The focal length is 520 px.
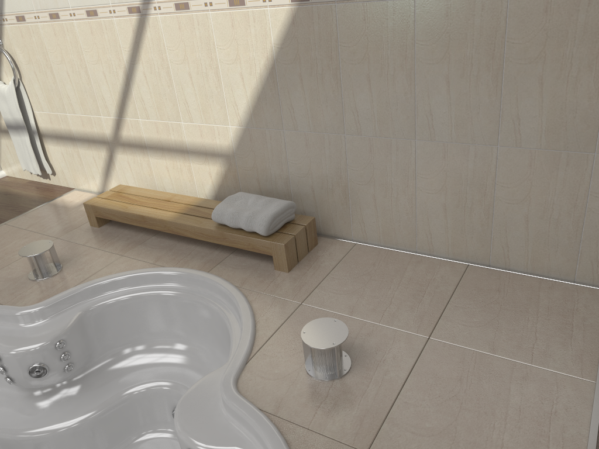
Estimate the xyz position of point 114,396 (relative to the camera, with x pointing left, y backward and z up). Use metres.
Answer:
(0.79, -2.21, -0.73)

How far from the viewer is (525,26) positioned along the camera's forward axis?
1.63 meters

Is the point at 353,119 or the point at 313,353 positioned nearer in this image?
the point at 313,353

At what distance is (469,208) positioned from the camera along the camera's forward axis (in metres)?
2.00

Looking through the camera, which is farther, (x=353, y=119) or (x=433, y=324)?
(x=353, y=119)

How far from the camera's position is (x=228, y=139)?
97.9 inches

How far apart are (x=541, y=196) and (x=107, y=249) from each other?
6.41 feet

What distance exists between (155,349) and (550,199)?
5.78 feet

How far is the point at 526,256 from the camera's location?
1972 millimetres

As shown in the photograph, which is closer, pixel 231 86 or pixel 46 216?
pixel 231 86

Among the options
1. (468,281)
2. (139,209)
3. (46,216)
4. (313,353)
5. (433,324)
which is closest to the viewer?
(313,353)

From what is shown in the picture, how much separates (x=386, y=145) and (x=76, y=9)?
1.75 meters

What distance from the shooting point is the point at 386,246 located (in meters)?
2.29

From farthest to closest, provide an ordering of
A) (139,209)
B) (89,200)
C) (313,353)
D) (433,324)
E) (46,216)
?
(46,216), (89,200), (139,209), (433,324), (313,353)

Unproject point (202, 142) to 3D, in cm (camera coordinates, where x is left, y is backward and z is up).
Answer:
(49, -259, 41)

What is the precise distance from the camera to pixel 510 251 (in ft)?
6.55

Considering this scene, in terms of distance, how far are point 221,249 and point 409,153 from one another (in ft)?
3.21

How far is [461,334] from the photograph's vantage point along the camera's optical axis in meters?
1.73

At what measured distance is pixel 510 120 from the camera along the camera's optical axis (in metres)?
1.78

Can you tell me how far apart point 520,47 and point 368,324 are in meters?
1.05

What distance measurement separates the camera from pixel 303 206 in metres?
2.43

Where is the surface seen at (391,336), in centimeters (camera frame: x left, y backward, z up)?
(-31, -176, -38)

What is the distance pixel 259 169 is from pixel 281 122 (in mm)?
288
